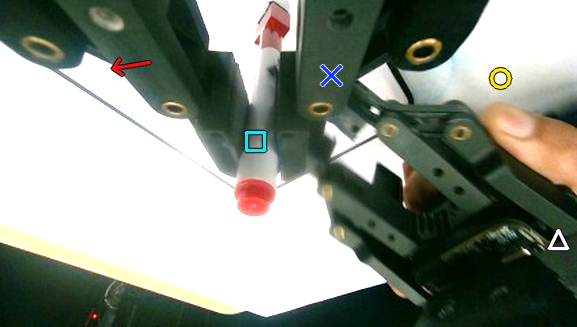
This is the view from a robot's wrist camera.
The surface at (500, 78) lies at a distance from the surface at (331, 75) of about 0.185 m.
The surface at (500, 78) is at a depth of 0.189 m.
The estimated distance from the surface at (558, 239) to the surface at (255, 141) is 0.104 m.
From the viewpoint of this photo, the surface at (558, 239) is 0.097 m away.
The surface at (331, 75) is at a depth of 0.060 m.
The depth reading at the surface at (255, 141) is 0.090 m.
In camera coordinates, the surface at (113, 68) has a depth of 0.176 m.
